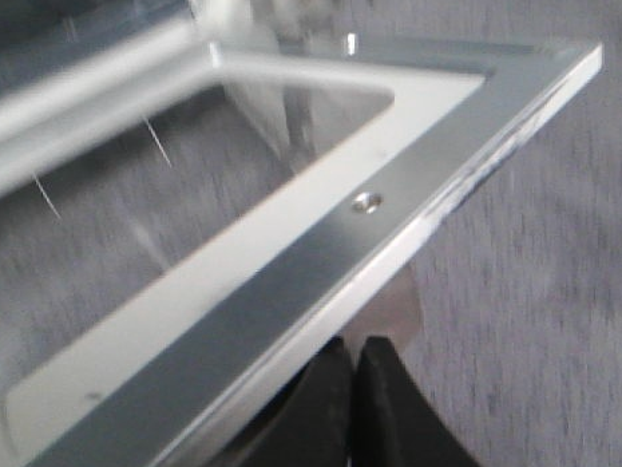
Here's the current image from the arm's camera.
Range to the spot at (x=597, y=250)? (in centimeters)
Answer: 29.9 cm
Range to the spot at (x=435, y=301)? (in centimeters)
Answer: 26.6 cm
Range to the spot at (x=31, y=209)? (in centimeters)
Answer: 25.5 cm
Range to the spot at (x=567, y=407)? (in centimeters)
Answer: 25.6 cm
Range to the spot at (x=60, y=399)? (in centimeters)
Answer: 10.6 cm
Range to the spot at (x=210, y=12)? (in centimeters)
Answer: 27.3 cm
